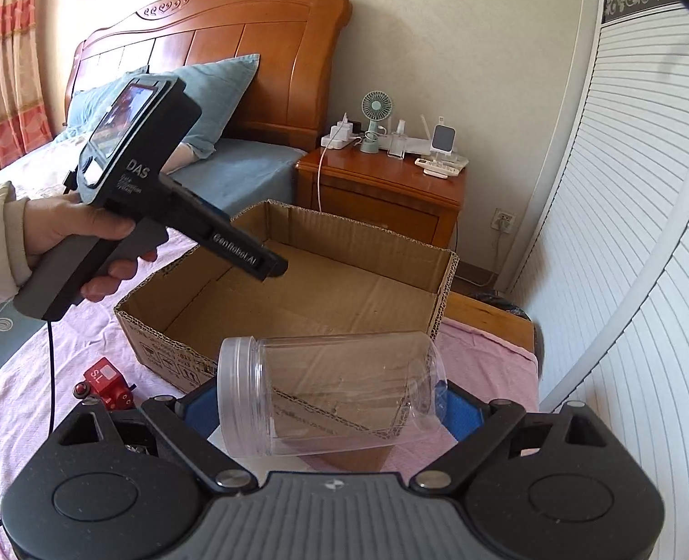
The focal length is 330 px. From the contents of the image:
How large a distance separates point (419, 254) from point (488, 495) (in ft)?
1.151

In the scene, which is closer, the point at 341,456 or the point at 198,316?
the point at 341,456

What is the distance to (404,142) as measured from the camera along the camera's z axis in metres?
1.013

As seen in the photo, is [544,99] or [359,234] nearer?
[359,234]

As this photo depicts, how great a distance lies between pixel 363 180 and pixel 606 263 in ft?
2.107

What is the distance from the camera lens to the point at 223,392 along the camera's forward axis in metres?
0.101

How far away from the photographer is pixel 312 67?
37.16 inches

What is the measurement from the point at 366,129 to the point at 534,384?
3.414 ft

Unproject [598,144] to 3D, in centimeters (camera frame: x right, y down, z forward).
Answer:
(69.4, -38.4, 67.9)

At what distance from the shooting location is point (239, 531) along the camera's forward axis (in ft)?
0.130

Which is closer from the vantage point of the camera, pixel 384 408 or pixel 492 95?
pixel 384 408

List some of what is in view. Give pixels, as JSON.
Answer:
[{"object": "clear jar", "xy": [332, 395]}, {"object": "cardboard box", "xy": [440, 281]}]

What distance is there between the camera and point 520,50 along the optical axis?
0.832 m

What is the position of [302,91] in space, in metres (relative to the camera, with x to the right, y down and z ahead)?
(-0.134, -0.626, 0.991)

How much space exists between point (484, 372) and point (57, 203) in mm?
401

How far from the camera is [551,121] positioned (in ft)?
3.043

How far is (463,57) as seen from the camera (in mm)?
924

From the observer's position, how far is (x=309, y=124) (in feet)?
3.435
